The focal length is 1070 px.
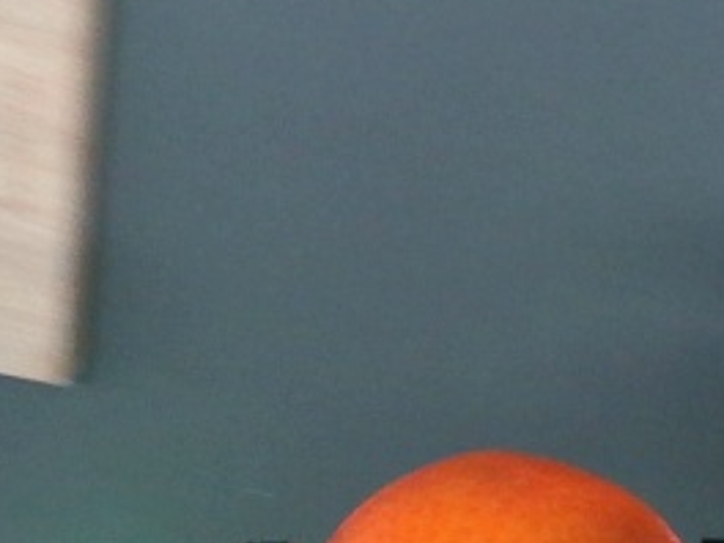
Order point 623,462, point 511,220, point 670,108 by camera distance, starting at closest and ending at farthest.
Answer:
point 670,108 → point 511,220 → point 623,462

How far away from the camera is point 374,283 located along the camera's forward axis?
1.701 feet

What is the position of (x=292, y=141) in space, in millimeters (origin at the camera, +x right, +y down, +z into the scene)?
(-30, -60, 499)

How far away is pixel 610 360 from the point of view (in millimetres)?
510

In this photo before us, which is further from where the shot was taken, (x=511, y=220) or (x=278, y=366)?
(x=278, y=366)

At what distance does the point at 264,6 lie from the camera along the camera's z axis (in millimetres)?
479

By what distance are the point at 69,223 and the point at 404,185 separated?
0.155m

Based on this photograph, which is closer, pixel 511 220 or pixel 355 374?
pixel 511 220

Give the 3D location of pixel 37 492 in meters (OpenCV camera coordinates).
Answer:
(-0.166, 0.115, 0.599)

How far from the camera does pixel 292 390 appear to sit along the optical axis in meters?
0.549

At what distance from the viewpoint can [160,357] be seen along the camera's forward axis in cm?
55.5

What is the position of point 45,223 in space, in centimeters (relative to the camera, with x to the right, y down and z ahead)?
(-14.3, -2.3, 52.5)

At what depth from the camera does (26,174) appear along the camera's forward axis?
517 mm

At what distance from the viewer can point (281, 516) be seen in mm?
579

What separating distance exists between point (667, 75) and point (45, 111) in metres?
0.277

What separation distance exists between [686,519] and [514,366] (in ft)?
0.410

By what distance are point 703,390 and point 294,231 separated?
21.3cm

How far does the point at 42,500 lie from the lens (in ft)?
1.970

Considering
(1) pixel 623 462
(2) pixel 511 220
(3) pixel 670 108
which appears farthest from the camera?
(1) pixel 623 462

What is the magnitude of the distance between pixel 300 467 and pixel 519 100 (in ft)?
0.735

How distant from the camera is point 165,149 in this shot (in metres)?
0.513

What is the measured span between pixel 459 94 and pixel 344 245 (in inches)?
3.63

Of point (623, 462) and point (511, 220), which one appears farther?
point (623, 462)
